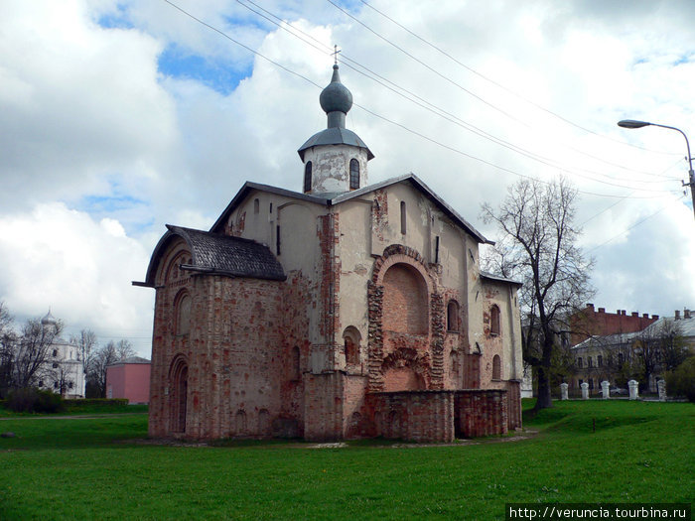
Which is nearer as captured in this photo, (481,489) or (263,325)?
(481,489)

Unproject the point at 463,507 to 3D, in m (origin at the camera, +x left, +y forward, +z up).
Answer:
(-1.49, 8.28, -3.18)

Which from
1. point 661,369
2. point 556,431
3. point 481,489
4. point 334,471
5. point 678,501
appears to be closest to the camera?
point 678,501

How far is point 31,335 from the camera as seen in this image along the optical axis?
190 ft

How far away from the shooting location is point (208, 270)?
70.3 ft

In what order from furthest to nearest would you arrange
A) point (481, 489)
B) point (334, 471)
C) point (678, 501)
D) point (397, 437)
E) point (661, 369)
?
1. point (661, 369)
2. point (397, 437)
3. point (334, 471)
4. point (481, 489)
5. point (678, 501)

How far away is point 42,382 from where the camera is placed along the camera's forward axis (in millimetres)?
57594

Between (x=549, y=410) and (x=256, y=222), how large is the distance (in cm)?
1696

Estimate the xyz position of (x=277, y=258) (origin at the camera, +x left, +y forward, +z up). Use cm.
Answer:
(261, 2402, 7)

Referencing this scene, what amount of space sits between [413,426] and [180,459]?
789 cm

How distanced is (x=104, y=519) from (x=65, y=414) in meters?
35.0

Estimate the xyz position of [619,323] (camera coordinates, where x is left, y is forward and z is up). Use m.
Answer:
(-29.05, 68.88, -6.69)

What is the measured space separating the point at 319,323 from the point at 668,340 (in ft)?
124

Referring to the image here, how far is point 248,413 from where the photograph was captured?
2197cm

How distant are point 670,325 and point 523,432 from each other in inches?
1417

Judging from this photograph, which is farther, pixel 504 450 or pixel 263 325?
pixel 263 325

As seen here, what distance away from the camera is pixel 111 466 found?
541 inches

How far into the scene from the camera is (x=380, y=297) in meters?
23.0

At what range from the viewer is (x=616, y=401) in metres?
35.7

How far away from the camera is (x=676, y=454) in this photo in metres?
11.2

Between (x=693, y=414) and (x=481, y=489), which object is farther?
(x=693, y=414)

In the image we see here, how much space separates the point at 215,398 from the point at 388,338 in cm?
641

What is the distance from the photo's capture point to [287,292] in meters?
23.3
